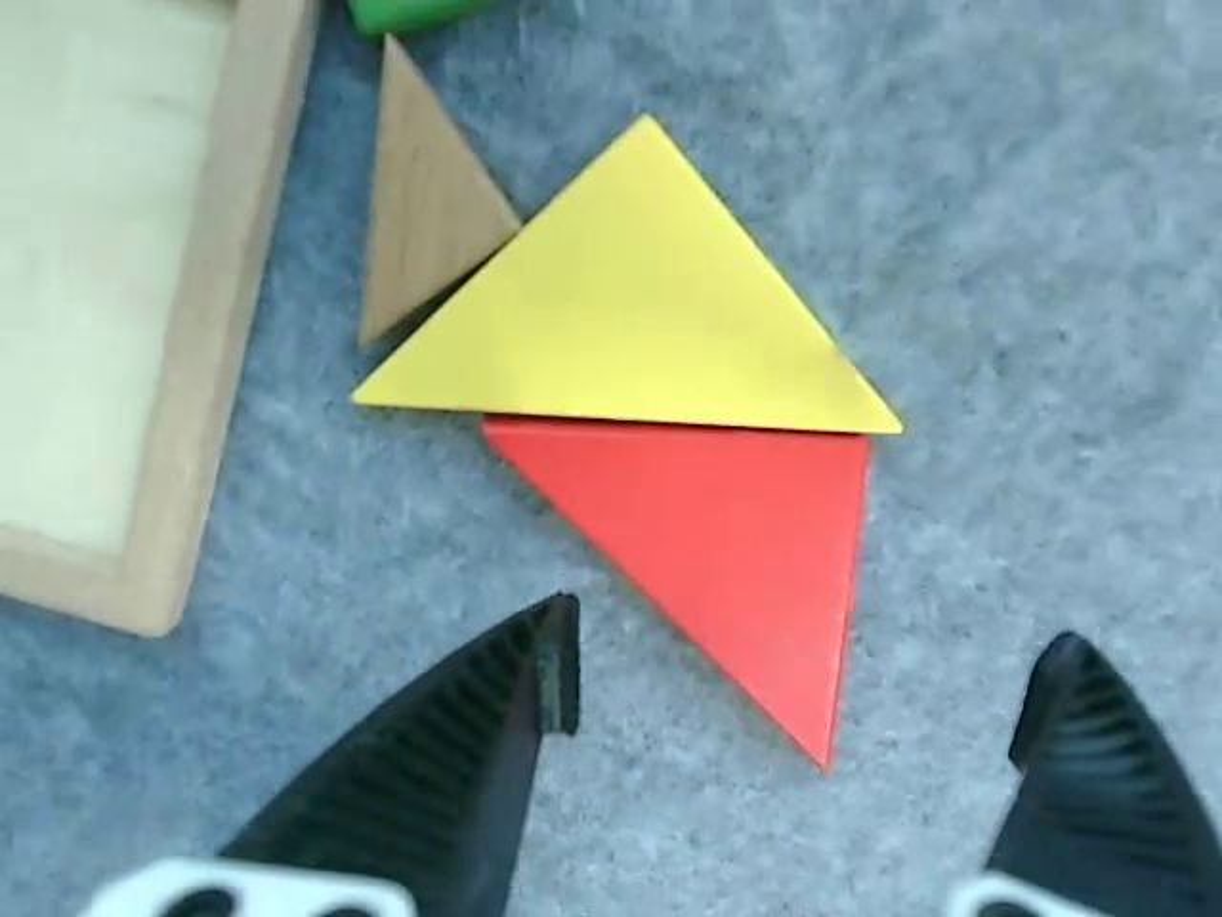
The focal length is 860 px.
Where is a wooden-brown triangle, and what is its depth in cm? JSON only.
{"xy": [440, 211], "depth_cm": 13.8}
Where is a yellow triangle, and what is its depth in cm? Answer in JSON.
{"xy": [634, 306], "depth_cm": 14.4}
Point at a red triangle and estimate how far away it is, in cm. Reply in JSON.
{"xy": [732, 526], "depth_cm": 15.6}
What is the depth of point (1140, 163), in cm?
14.6
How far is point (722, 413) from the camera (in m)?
0.15
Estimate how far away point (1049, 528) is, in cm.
16.4
